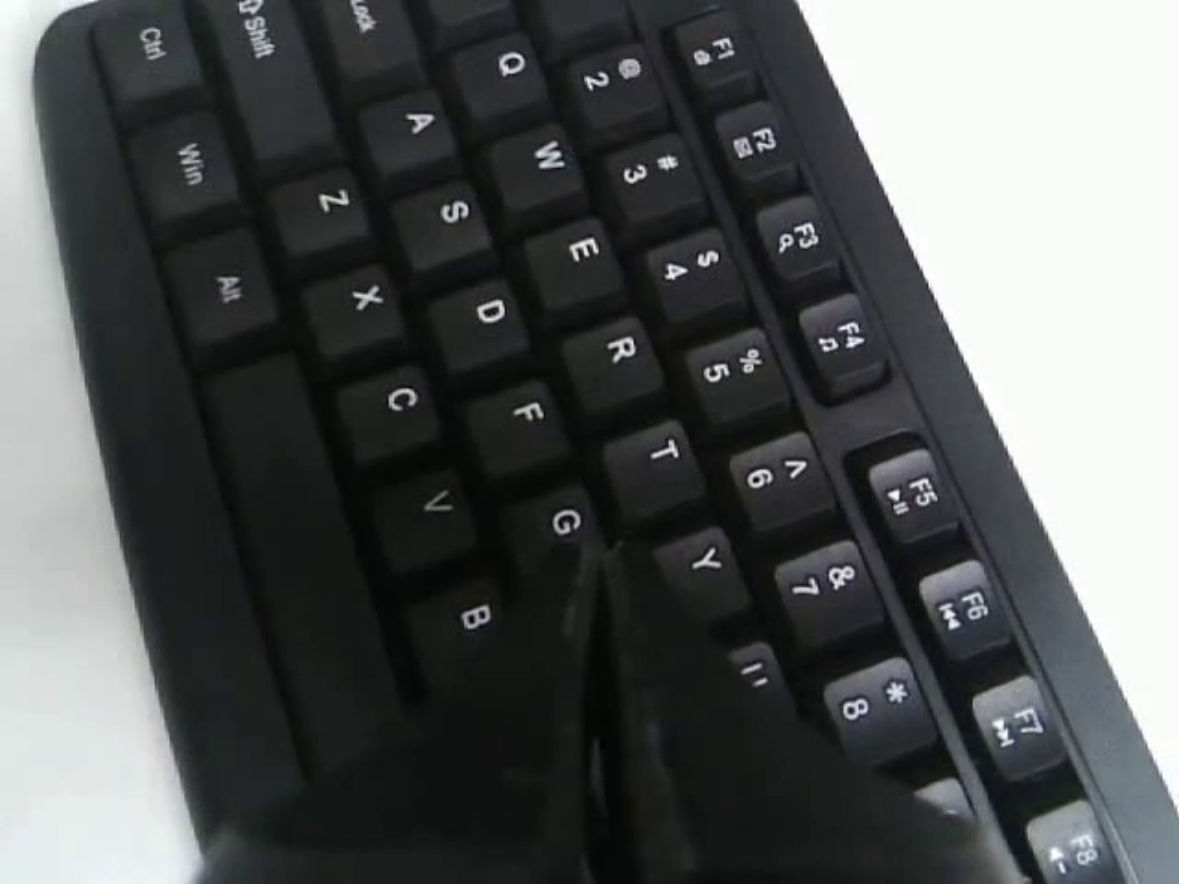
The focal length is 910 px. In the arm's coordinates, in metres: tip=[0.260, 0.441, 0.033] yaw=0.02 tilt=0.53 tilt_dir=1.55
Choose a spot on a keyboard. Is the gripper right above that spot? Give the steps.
Keyboard: at (461, 314)
Where the gripper would land: (591, 644)
Offset right in the image: about -0.022 m
Offset up in the image: about 0.053 m
Image right, in the arm's axes = (cos(yaw), sin(yaw)) = (cos(0.02), sin(0.02)) = (1.000, 0.020)
Image up, in the arm's axes = (-sin(yaw), cos(yaw)) = (-0.020, 1.000)
Move = offset right * image right + offset up * image up = -0.022 * (1.000, 0.020) + 0.053 * (-0.020, 1.000) = (-0.023, 0.053) m
Target = tip + move = (0.260, 0.441) + (-0.023, 0.053) = (0.237, 0.494) m
Distance to move = sqrt((-0.023)^2 + 0.053^2) = 0.058 m
Lined up (within 0.02 m)? 0.058 >= 0.02, so no
